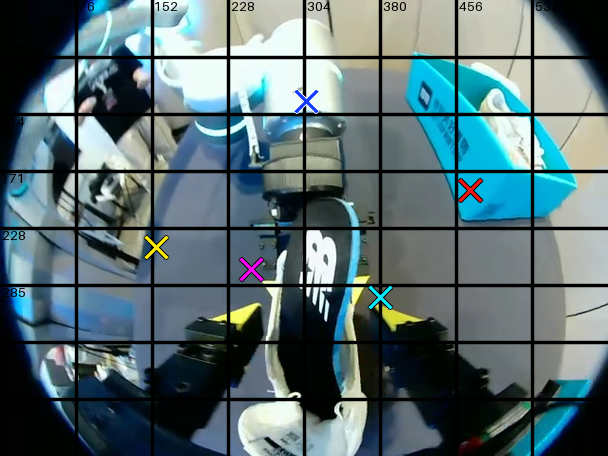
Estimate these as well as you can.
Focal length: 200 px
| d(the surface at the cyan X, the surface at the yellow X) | 432 millimeters |
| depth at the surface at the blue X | 167 millimeters |
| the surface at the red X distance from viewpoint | 230 millimeters |
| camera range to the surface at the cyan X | 241 millimeters |
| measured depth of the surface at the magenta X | 278 millimeters |
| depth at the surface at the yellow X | 321 millimeters |
